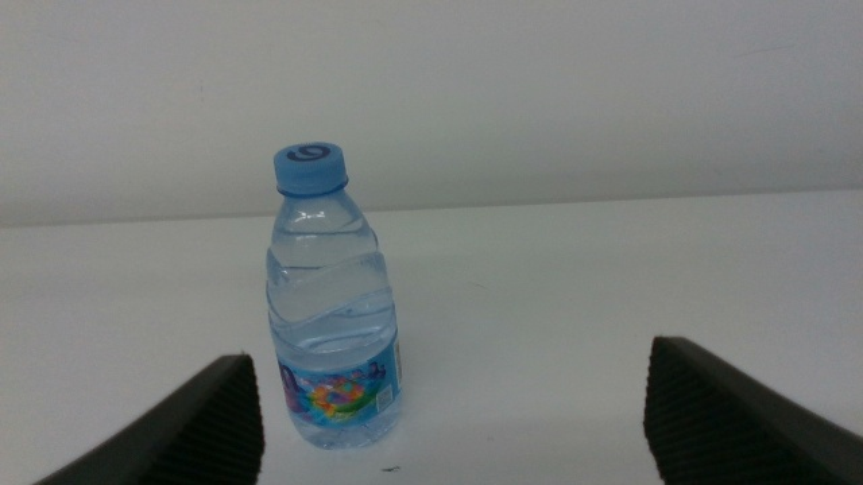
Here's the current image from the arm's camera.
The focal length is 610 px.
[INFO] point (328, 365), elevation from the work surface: 0.063 m.
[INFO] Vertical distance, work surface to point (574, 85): 0.100 m.
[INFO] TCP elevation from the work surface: 0.168 m.
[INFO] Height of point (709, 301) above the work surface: 0.000 m.
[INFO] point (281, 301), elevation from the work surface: 0.093 m.
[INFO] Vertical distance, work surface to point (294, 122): 0.075 m.
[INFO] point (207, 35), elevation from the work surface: 0.160 m.
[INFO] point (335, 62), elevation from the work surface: 0.132 m.
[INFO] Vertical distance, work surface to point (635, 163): 0.018 m.
